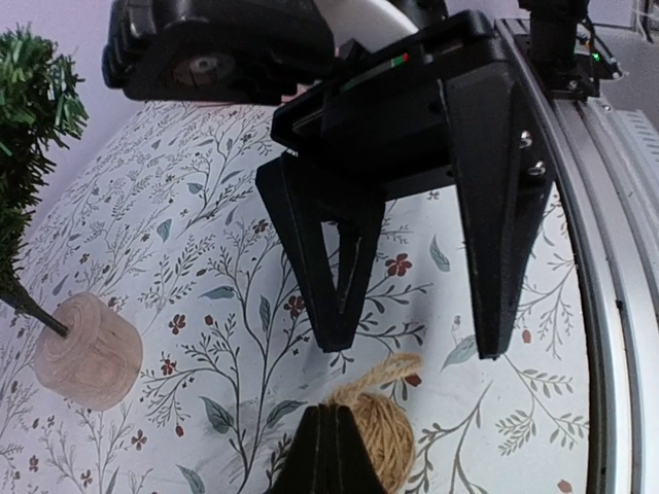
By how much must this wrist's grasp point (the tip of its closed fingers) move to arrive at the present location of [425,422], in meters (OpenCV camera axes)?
(0.051, 0.042, 0.067)

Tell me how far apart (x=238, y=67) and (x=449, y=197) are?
0.213 m

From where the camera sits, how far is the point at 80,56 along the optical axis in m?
0.512

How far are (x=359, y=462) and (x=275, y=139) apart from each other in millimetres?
129

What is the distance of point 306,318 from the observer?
22.2 cm

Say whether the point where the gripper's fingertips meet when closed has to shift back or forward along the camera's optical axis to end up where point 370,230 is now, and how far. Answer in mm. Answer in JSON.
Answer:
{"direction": "forward", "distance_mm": 72}

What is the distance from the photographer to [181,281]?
0.274 metres

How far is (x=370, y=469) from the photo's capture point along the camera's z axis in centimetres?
6.3

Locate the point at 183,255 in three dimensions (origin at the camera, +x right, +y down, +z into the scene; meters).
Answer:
(-0.127, 0.012, 0.294)

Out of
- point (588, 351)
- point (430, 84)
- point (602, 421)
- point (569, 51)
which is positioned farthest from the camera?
point (569, 51)

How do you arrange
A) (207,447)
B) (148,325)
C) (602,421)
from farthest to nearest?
(148,325) → (207,447) → (602,421)

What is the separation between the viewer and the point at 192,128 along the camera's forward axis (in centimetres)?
47.6

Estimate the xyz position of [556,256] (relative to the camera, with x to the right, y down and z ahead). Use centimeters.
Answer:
(15.1, 1.0, 19.7)

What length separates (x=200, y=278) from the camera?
270mm

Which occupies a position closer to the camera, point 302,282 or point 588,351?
point 302,282

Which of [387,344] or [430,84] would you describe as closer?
[430,84]

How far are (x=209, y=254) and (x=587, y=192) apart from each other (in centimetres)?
31.3

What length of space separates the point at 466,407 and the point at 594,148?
253mm

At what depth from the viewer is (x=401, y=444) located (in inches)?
4.82

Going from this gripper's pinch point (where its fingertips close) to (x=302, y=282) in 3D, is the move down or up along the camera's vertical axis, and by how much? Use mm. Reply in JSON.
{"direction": "up", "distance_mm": 36}

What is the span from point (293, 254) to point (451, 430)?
121 millimetres

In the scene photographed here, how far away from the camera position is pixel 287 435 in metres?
0.174

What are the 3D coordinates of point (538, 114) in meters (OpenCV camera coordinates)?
(0.218, -0.131, 0.301)

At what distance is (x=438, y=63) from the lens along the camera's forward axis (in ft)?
0.308

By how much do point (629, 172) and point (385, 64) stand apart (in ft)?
0.849

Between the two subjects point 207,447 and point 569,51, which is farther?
point 569,51

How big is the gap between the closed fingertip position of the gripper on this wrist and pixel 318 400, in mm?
98
